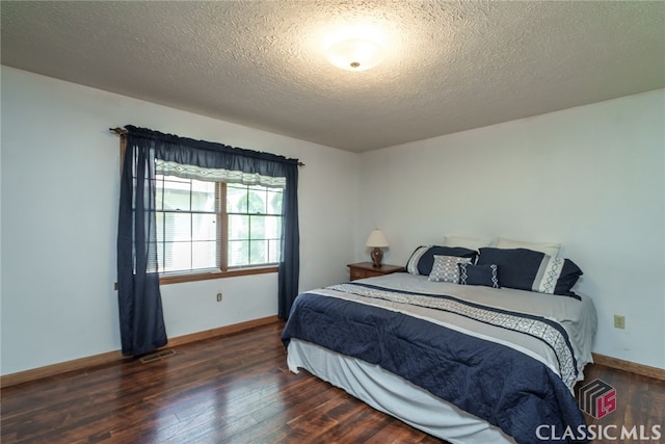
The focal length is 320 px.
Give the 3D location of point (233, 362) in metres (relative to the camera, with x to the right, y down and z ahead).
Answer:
(-0.89, 1.26, 2.85)

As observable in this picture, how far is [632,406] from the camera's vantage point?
2.18 m

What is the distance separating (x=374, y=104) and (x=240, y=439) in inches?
110

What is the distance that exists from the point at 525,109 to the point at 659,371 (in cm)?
252

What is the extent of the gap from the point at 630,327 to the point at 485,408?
2150 millimetres

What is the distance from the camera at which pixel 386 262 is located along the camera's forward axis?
4.77 meters

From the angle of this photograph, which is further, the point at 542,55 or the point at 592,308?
the point at 592,308

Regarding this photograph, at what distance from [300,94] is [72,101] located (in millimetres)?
1914

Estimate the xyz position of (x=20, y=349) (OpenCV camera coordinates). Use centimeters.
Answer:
(-241, 99, 245)

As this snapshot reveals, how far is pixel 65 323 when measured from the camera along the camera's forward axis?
8.68 feet

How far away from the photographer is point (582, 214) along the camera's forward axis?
9.91 feet

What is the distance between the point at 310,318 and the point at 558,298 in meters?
2.03

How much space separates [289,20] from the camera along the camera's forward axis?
5.84 ft

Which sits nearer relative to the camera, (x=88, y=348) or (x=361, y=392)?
(x=361, y=392)

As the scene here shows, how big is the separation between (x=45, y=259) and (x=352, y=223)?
366 centimetres

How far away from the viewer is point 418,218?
432cm

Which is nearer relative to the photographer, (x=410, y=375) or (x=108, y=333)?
(x=410, y=375)

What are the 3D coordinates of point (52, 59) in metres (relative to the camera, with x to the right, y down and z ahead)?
(-2.00, -1.16, 2.27)

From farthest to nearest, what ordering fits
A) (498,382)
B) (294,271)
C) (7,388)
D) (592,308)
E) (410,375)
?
1. (294,271)
2. (592,308)
3. (7,388)
4. (410,375)
5. (498,382)

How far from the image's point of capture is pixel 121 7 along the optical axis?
1700mm

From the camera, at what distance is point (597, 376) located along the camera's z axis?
2633 mm

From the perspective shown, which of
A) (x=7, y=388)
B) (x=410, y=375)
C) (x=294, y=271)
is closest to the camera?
(x=410, y=375)

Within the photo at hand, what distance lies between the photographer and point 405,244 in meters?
4.46
